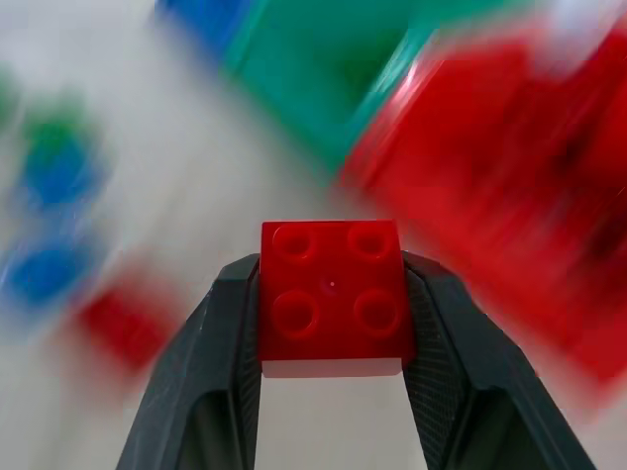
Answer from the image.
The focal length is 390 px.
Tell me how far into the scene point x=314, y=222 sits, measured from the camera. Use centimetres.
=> 9 cm
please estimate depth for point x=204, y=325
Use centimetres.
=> 7 cm
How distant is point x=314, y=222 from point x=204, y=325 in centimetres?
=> 3 cm
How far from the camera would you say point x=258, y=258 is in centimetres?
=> 9 cm
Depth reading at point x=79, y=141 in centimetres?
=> 23 cm
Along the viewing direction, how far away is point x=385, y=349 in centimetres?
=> 8 cm
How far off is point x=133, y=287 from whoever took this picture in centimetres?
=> 17 cm
